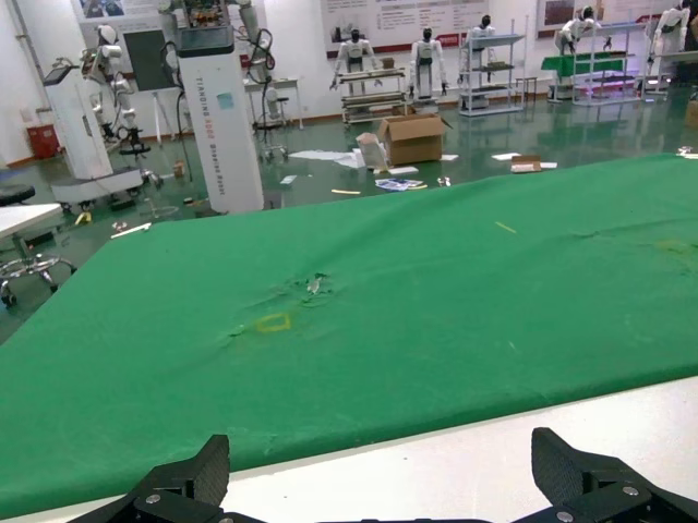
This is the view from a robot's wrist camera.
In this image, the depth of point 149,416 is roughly 13.4 in.
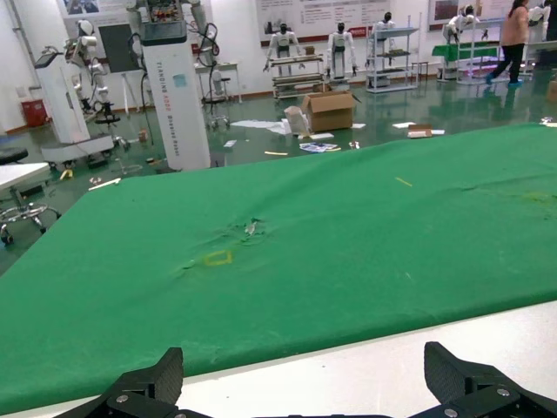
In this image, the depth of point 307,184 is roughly 26.1 in.
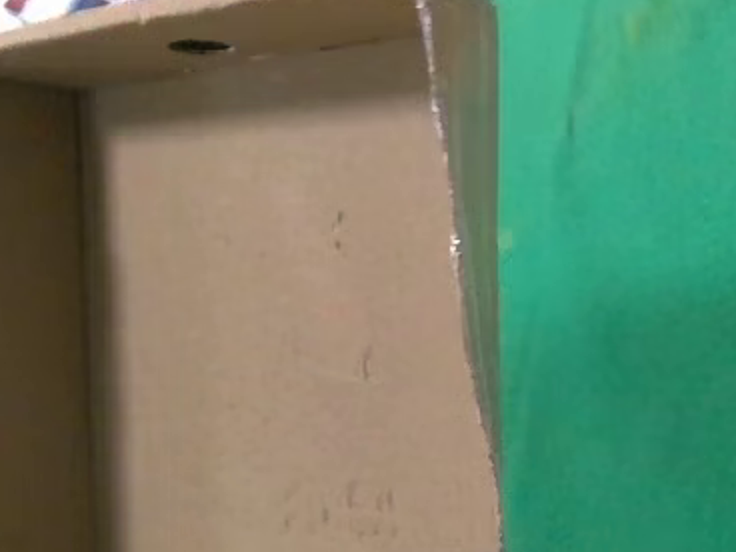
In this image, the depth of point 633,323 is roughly 17.1 in.
